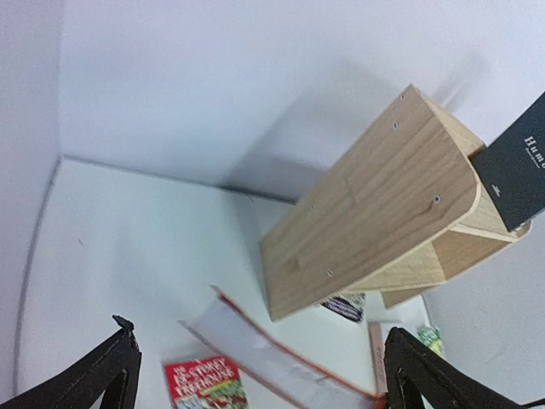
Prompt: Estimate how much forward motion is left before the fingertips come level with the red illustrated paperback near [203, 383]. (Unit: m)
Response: 0.188

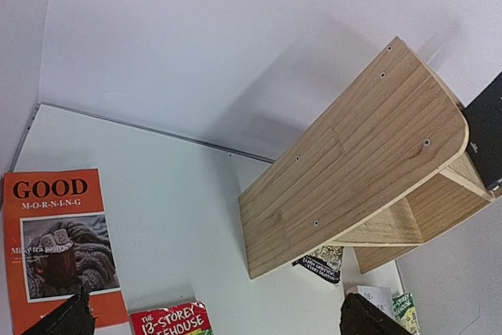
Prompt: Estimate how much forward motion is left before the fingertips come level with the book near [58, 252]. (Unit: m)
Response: 0.231

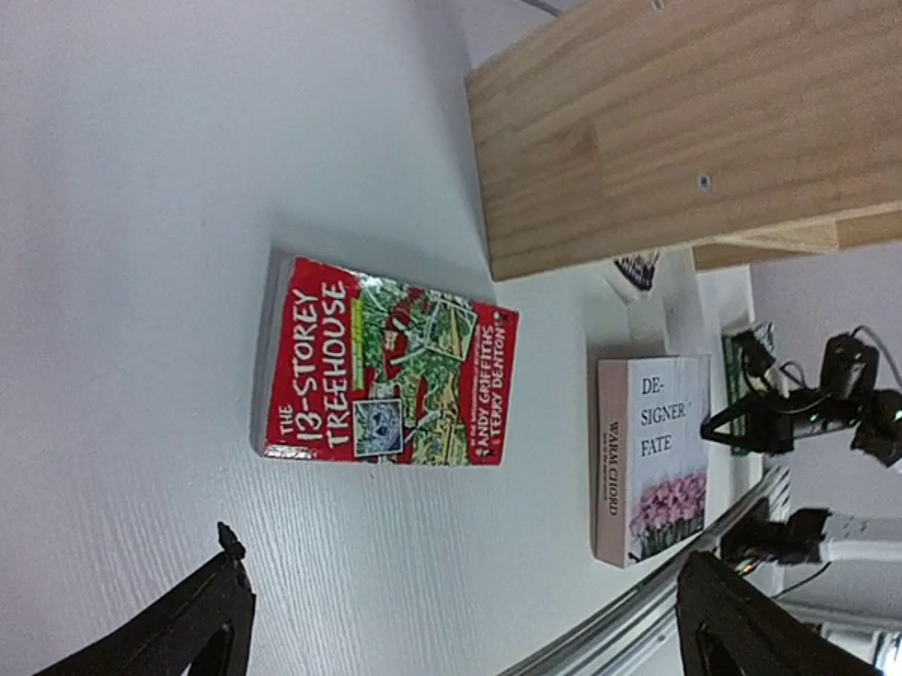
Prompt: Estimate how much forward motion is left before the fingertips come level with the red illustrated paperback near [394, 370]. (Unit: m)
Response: 0.249

